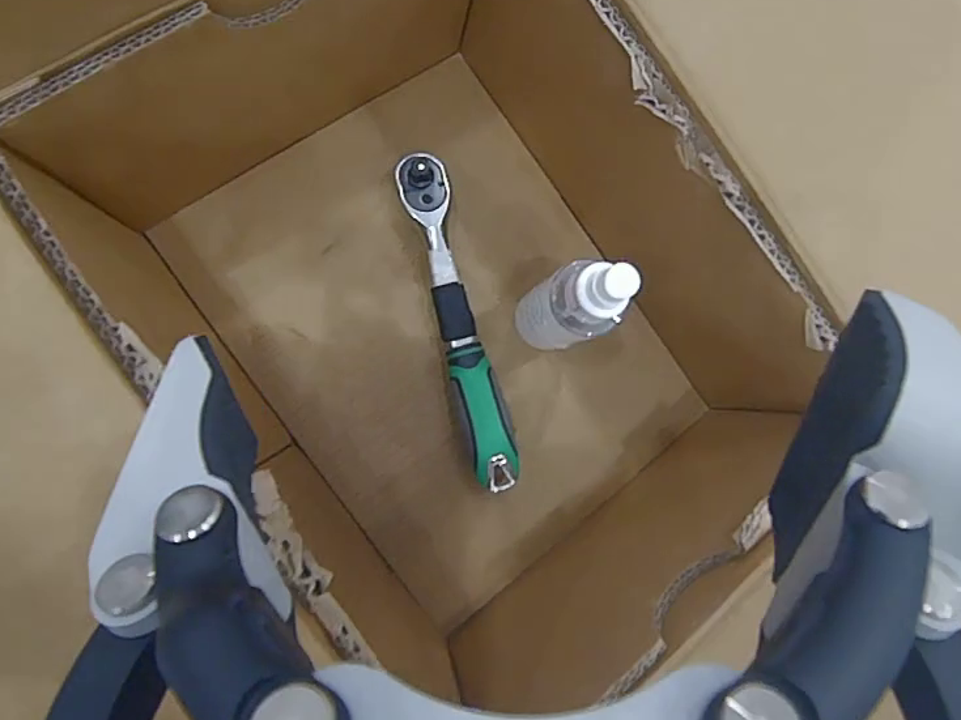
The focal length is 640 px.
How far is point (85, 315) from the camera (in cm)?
20.7
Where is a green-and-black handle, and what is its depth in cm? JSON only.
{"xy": [456, 341], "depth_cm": 36.6}
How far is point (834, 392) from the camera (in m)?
0.093
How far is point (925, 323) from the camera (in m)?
0.090
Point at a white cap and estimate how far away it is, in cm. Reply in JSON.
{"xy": [617, 284], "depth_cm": 27.6}
